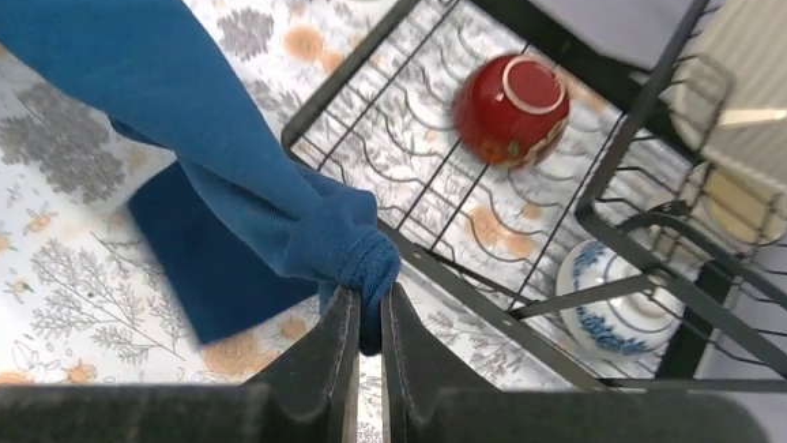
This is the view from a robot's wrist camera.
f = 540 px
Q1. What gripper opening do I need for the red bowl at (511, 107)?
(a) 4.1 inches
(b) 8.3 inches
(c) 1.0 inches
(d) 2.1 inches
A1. (a) 4.1 inches

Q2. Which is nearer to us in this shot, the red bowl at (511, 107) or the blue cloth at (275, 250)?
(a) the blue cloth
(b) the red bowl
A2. (a) the blue cloth

